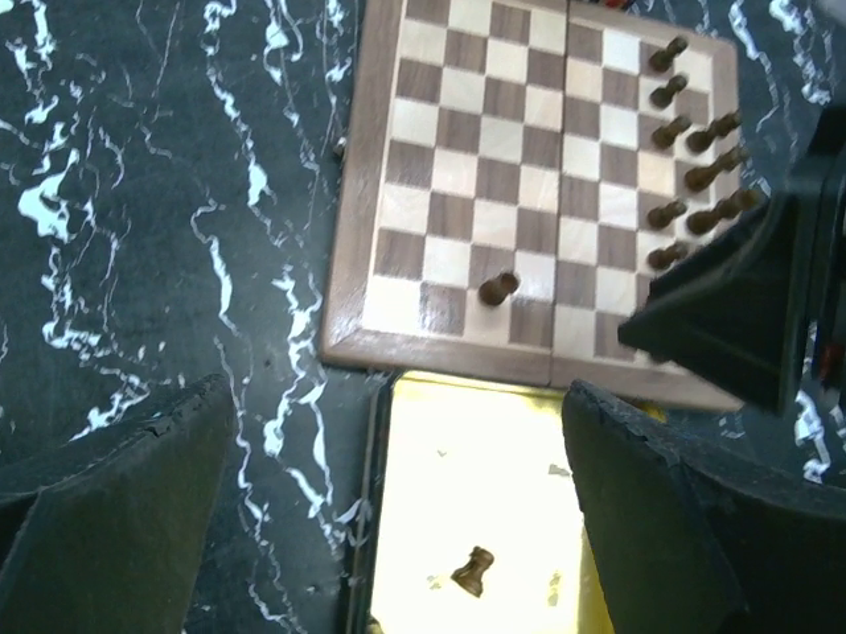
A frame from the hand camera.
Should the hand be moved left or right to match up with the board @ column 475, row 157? right
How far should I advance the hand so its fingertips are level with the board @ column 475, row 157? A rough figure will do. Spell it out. twenty-four centimetres
